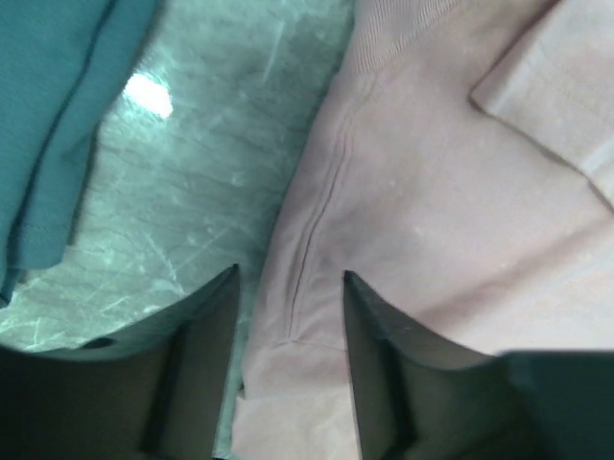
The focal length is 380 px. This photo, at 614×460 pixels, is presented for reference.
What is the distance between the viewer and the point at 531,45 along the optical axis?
14.1 centimetres

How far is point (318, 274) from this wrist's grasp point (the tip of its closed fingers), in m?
0.033

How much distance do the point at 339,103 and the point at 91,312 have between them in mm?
147

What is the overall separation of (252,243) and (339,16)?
96 millimetres

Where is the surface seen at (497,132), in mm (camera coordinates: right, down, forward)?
(81, -42, 158)

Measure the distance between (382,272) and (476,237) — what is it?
1.96 inches

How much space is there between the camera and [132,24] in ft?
0.353

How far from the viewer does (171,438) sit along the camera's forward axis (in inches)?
3.04

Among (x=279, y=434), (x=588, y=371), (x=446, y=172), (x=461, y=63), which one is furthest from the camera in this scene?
(x=279, y=434)

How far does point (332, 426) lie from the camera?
25.7 centimetres

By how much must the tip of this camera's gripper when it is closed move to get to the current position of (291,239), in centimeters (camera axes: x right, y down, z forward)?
(0.0, -1.5, 1.5)

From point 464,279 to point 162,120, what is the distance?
165mm

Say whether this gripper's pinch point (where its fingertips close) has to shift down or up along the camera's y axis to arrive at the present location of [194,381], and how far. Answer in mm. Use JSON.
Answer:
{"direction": "down", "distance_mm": 19}

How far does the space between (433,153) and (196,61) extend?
10.0 centimetres

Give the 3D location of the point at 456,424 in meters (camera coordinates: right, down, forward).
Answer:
(0.019, 0.024, 0.046)

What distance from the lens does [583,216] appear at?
0.180 m

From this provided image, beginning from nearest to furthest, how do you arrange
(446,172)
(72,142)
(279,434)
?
(72,142) → (446,172) → (279,434)

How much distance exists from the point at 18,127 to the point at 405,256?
0.159 meters

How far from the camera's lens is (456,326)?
0.705 feet

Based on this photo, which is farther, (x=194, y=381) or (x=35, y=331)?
(x=35, y=331)

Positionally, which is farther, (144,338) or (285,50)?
(285,50)

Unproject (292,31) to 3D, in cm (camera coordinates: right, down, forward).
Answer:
(-0.5, -6.9, 12.7)

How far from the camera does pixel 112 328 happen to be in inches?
7.17

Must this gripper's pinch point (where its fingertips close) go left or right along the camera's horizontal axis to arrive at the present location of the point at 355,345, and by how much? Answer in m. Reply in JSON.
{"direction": "right", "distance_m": 0.021}

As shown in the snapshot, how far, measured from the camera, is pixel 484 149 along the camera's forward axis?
0.161 meters

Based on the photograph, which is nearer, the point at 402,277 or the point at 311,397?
the point at 402,277

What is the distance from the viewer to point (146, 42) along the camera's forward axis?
12.2cm
